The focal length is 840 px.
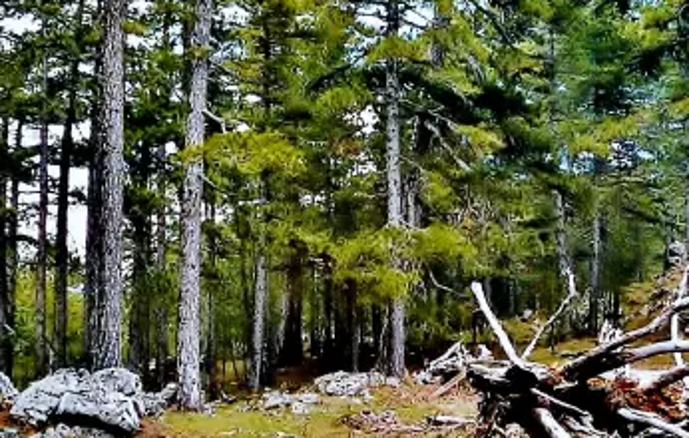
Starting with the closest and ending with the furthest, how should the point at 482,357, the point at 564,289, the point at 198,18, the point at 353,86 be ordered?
the point at 482,357 → the point at 198,18 → the point at 353,86 → the point at 564,289

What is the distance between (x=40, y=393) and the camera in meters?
9.91

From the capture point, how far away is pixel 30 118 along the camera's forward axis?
56.5 ft

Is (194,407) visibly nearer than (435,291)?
Yes

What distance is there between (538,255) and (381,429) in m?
14.2

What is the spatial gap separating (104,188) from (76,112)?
686 cm

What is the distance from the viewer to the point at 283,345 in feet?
82.7

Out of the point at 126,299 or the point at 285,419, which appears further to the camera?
the point at 126,299

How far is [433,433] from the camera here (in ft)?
29.9

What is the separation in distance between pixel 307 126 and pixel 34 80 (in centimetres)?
549

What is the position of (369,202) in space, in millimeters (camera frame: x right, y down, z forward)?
(507, -347, 17074)

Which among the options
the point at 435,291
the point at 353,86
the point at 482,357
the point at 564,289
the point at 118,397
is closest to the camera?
the point at 482,357

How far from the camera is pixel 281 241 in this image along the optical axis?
15452 millimetres

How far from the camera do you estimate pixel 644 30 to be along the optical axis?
39.2ft

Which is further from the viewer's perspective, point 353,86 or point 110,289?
point 353,86

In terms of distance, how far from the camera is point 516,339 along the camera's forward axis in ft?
71.7

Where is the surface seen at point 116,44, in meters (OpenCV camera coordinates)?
(-3.02, -2.32, 11.22)

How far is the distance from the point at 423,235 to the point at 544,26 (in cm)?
1081

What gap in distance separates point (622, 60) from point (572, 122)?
3539mm

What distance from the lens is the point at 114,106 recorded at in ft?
36.6

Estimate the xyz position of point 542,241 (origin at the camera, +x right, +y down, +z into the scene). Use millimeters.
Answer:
(5232, 601, 22175)

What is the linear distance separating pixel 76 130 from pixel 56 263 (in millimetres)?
2976

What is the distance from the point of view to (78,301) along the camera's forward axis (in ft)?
92.6
